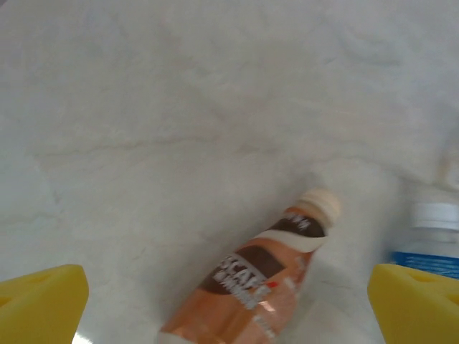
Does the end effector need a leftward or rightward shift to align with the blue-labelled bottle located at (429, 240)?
Right.

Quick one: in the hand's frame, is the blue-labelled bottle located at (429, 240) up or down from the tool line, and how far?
Down by 0.072 m.

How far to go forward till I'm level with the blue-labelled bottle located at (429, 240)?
About 0.106 m.

